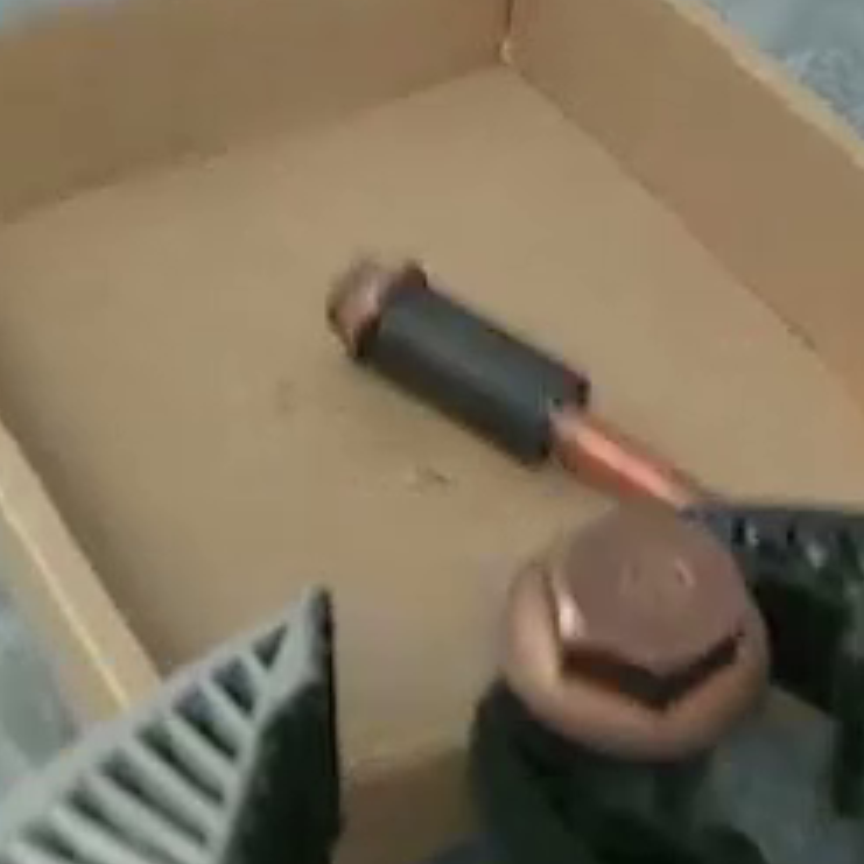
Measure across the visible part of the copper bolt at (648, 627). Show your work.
Physical size ≈ 1.9 cm
Endpoints: (551, 725), (727, 549)
Apparent size = √((727 − 551)² + (725 − 549)²) = 249 px
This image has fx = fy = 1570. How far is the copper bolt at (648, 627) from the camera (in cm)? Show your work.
Distance from the camera = focal length × physical size ÷ apparent size = 1570 × 1.9 ÷ 249 = 12.0 cm
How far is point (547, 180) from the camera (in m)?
0.276
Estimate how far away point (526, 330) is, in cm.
25.3
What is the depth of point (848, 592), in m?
0.123
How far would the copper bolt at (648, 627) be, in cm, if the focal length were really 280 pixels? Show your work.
Distance from the camera = focal length × physical size ÷ apparent size = 280 × 1.9 ÷ 249 = 2.1 cm
